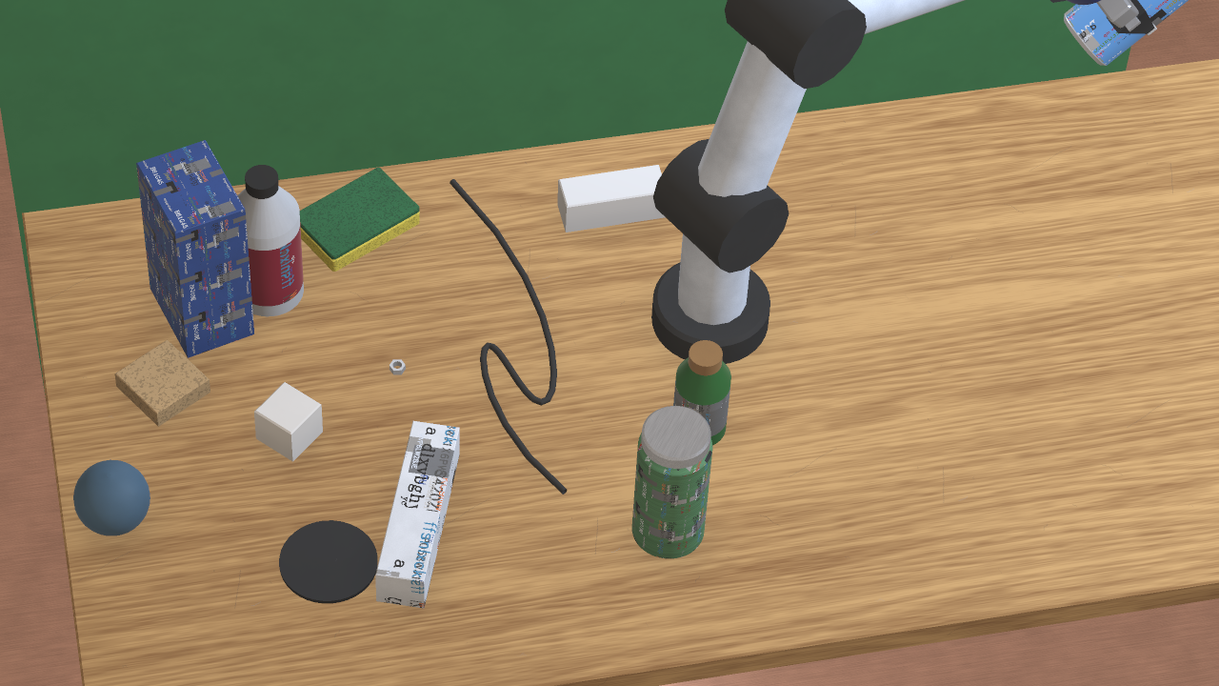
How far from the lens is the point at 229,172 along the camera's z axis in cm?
352.8

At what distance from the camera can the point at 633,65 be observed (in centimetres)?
352.8

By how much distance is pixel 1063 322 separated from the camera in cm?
310.6

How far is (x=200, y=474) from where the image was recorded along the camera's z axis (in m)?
2.957

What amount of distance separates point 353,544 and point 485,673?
17.6 cm

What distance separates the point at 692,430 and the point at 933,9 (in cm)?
43.4

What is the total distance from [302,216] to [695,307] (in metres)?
0.390

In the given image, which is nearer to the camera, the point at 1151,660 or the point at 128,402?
the point at 128,402

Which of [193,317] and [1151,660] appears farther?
[1151,660]

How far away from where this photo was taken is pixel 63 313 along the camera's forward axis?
10.064 feet

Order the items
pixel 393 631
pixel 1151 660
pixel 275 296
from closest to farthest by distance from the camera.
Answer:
pixel 393 631, pixel 275 296, pixel 1151 660

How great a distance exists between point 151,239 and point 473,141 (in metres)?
0.638

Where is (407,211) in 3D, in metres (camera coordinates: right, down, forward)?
(-0.192, -0.124, 3.130)

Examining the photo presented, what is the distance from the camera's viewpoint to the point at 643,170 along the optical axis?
315.5 centimetres

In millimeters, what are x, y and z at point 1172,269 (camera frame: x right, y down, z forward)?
(538, -70, 3152)

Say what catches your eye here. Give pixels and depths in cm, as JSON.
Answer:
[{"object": "coaster", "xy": [328, 561], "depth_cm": 289.8}, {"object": "box", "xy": [196, 248], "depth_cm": 293.1}]

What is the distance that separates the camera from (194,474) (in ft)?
9.701

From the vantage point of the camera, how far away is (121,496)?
2866mm
